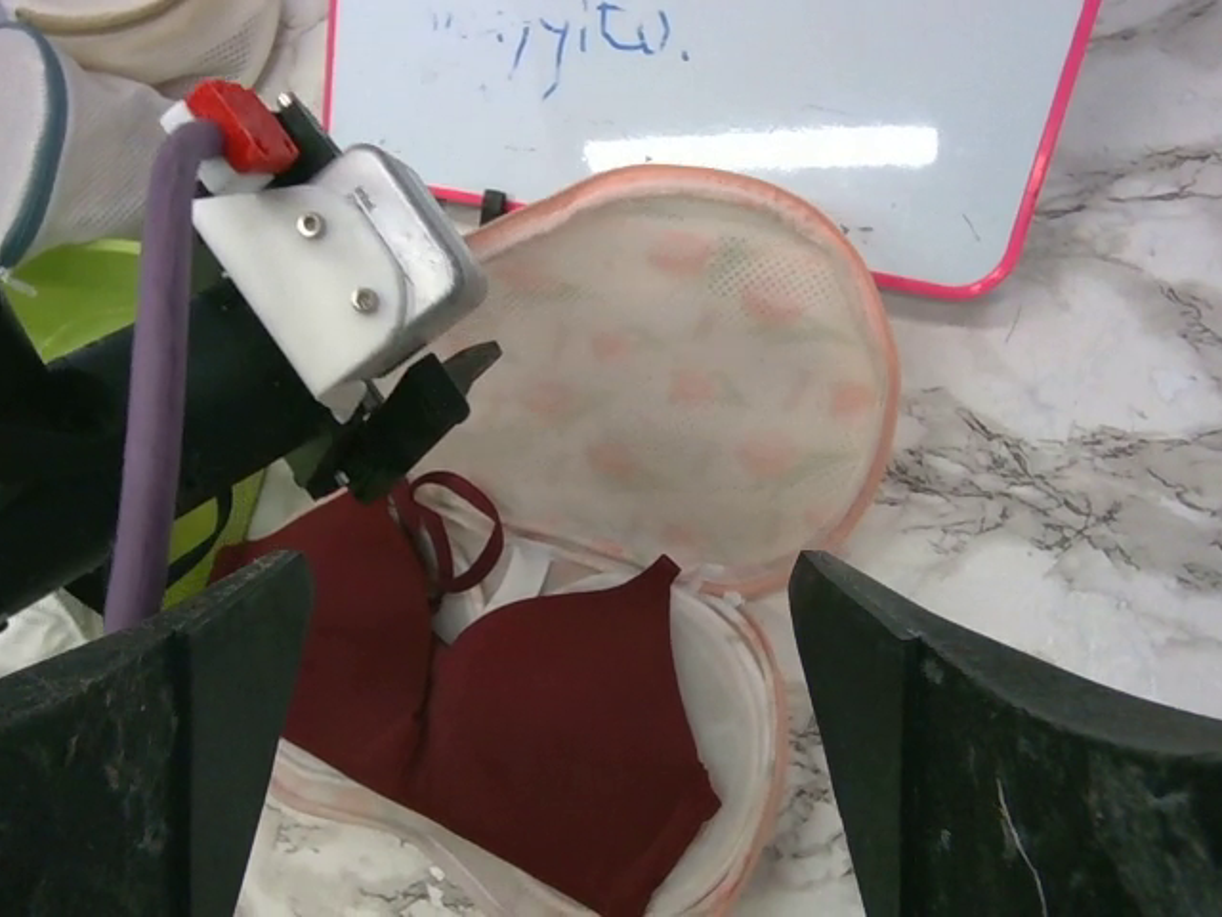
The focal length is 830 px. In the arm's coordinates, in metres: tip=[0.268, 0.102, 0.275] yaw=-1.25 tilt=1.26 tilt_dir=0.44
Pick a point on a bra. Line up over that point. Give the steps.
Bra: pixel (512, 726)
Going straight down, the gripper lands at: (758, 685)
Gap right in the picture ≈ -0.111 m
Gap up in the picture ≈ -0.014 m
Picture right, in the arm's axes = (cos(yaw), sin(yaw)) = (cos(-1.25), sin(-1.25)) = (0.315, -0.949)
Picture up, in the arm's axes = (-sin(yaw), cos(yaw)) = (0.949, 0.315)
Move = gap right * picture right + gap up * picture up = -0.111 * (0.315, -0.949) + (-0.014) * (0.949, 0.315) = (-0.048, 0.101) m
New position = tip + move = (0.268, 0.102) + (-0.048, 0.101) = (0.220, 0.203) m
Length of the move = sqrt((-0.048)^2 + 0.101^2) = 0.112 m
Lined up before moving (within 0.02 m)? 0.112 >= 0.02, so no
